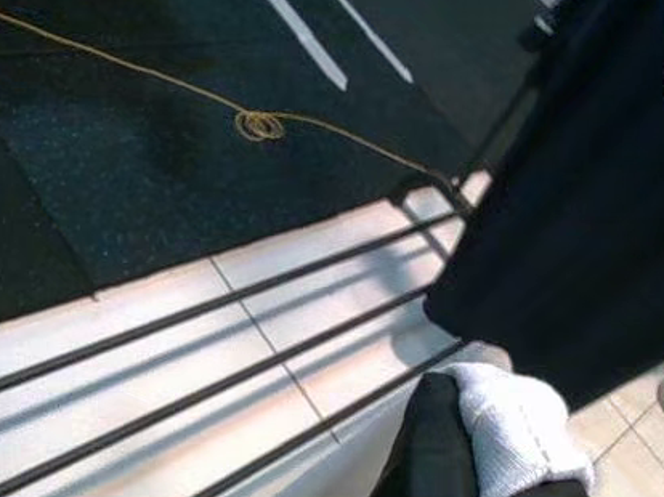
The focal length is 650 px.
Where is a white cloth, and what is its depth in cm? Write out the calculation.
Location: (514, 416)
Endpoints: (472, 440), (566, 414)
Apparent size = √((566 − 472)² + (440 − 414)²) = 98 px
Physical size ≈ 1.2 cm
Distance = focal length × physical size / apparent size = 650 × 1.2 / 98 = 8.0 cm
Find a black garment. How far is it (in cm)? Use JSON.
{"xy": [574, 247], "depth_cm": 86.2}
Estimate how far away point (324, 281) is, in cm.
110.2
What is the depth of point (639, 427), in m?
1.371
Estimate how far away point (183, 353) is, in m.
0.903
